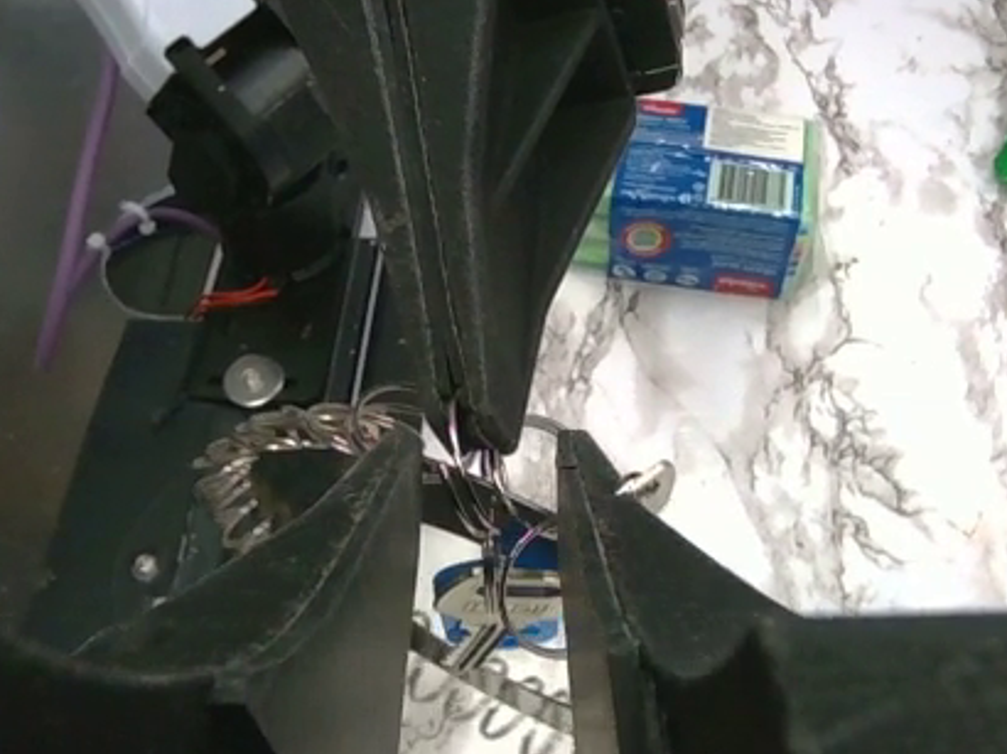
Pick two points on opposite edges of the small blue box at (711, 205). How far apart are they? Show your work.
True span ≈ 9.1 cm
Opposite edges: (701, 287), (725, 109)
Apparent span = √((725 − 701)² + (287 − 109)²) = 180 px
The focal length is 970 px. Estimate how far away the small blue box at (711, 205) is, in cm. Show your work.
Depth = focal length × true span / apparent span = 970 × 9.1 / 180 = 49.0 cm
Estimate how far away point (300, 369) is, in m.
0.48
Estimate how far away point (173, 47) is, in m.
0.39
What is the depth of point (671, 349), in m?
0.49
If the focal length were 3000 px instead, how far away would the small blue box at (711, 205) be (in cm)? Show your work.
Depth = focal length × true span / apparent span = 3000 × 9.1 / 180 = 151.7 cm
